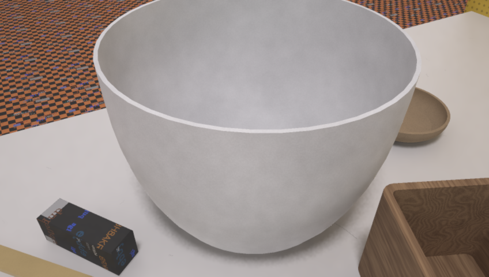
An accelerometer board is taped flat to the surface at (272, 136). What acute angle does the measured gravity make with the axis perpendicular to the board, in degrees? 90
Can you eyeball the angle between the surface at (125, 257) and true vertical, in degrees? 0
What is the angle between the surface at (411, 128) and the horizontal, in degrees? 0
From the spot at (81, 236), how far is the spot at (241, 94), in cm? 18.7
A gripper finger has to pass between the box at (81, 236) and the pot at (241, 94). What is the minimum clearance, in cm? 2.2
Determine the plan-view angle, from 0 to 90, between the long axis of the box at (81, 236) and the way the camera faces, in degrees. 65
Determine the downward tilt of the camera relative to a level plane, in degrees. 39
